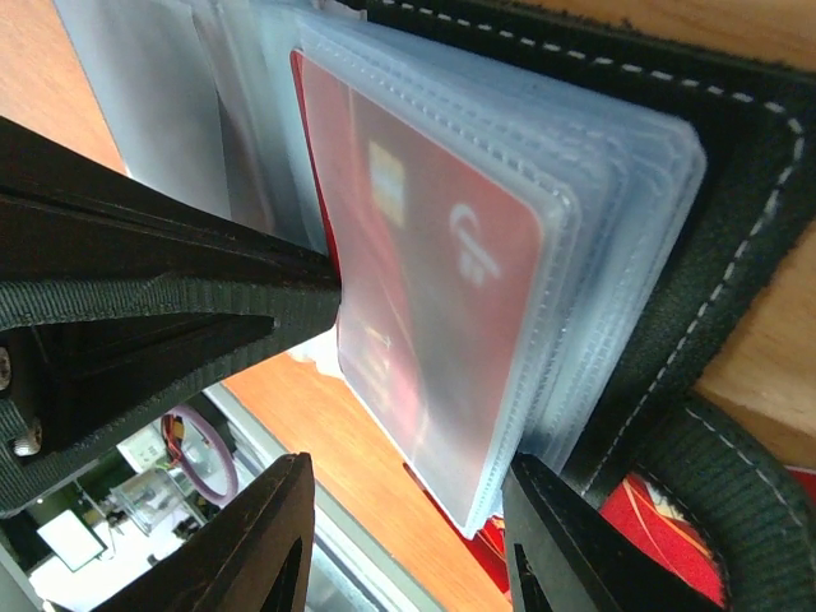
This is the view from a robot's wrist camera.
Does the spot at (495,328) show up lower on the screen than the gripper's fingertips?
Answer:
No.
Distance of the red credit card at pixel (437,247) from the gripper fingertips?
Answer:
Approx. 4.9 centimeters.
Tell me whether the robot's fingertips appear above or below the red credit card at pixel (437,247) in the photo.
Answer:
Below.
